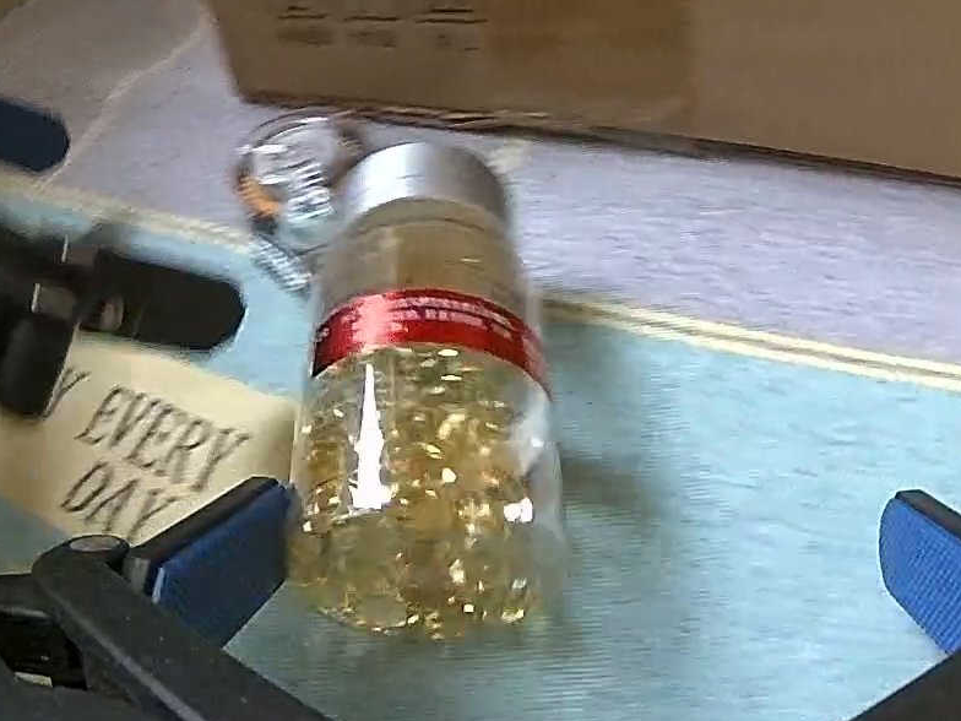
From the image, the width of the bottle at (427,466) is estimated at 3.5 centimetres.
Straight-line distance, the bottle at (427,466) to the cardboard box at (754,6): 14.2 centimetres.
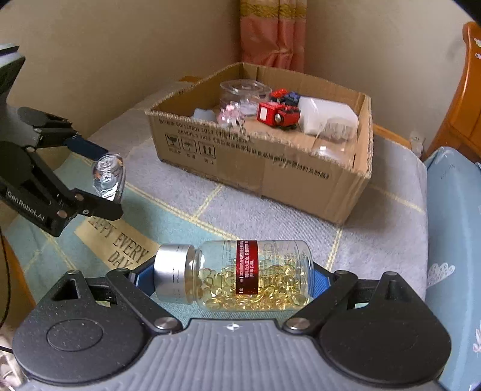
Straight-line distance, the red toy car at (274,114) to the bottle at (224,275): 25.8 centimetres.
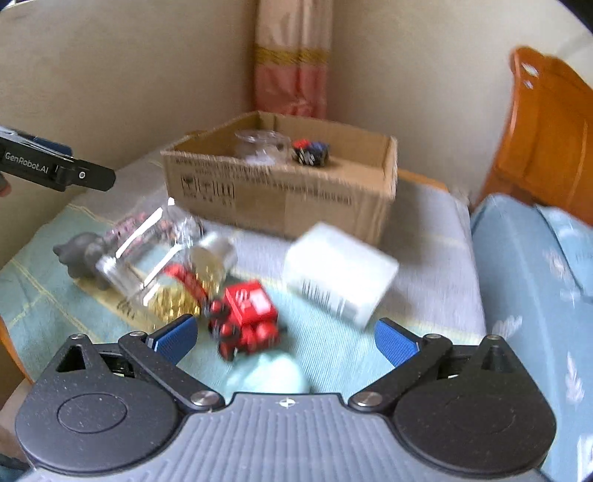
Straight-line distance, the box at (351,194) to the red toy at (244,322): 14.2 centimetres.
